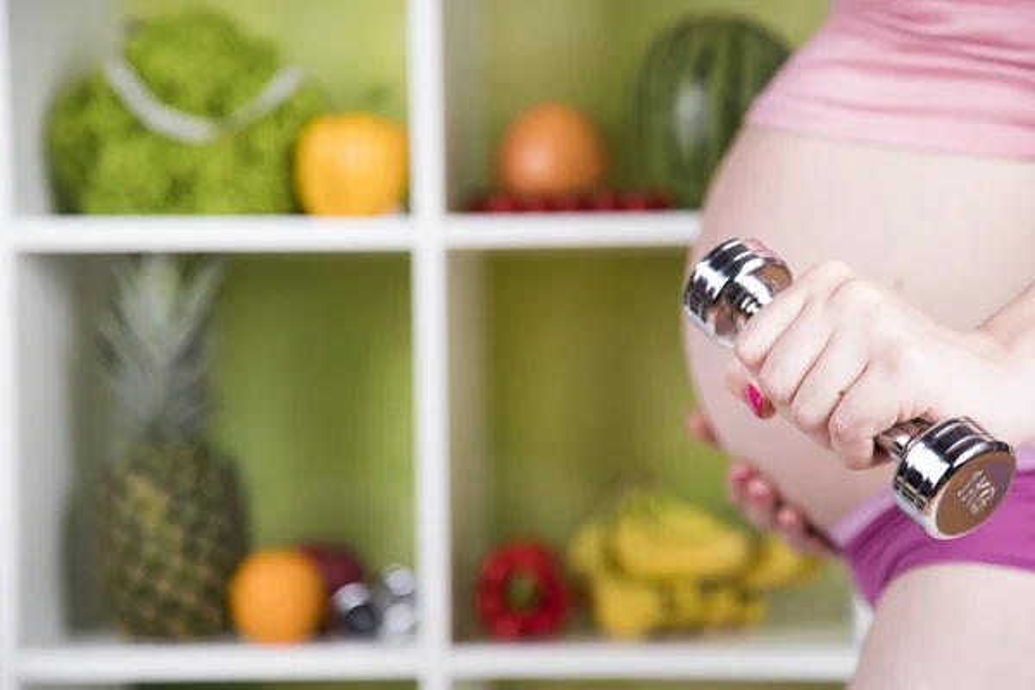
The real-world length of the pineapple comes to approximately 0.32 m.
Physically, the banana bunch is about 0.21 m in length.
When the chrome dumbbell @ (918,447) and the pineapple are compared by camera distance, the farther is the pineapple.
Measured in 3D, the distance from the chrome dumbbell @ (918,447) to the banana bunch @ (677,568) is 0.84 m.
Based on the photo, the length of the chrome dumbbell @ (918,447) is estimated at 0.18 m.
